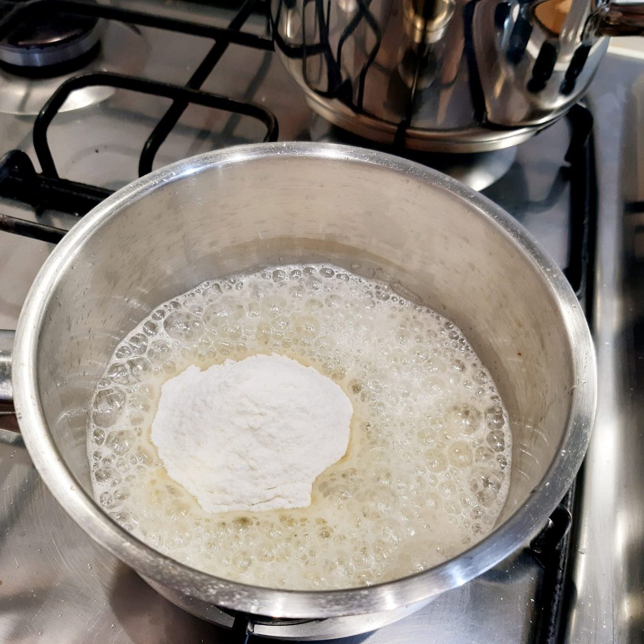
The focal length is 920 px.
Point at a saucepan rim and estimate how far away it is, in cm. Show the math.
Position in the image: (287, 597)
Endpoints: (12, 377), (589, 435)
Apparent size = √((589 − 12)² + (435 − 377)²) = 580 px
True size ≈ 15.9 cm
Depth = focal length × true size ÷ apparent size = 920 × 15.9 ÷ 580 = 25.2 cm
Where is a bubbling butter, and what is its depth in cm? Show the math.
Position in the image: (383, 466)
Endpoints: (94, 409), (509, 454)
Apparent size = √((509 − 94)² + (454 − 409)²) = 417 px
True size ≈ 14.6 cm
Depth = focal length × true size ÷ apparent size = 920 × 14.6 ÷ 417 = 32.2 cm
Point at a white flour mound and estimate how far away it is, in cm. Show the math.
Position in the image: (251, 433)
Endpoints: (153, 440), (348, 423)
Apparent size = √((348 − 153)² + (440 − 423)²) = 196 px
True size ≈ 6.6 cm
Depth = focal length × true size ÷ apparent size = 920 × 6.6 ÷ 196 = 31.0 cm
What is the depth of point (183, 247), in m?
0.34
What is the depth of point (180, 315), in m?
0.35
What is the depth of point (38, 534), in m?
0.31
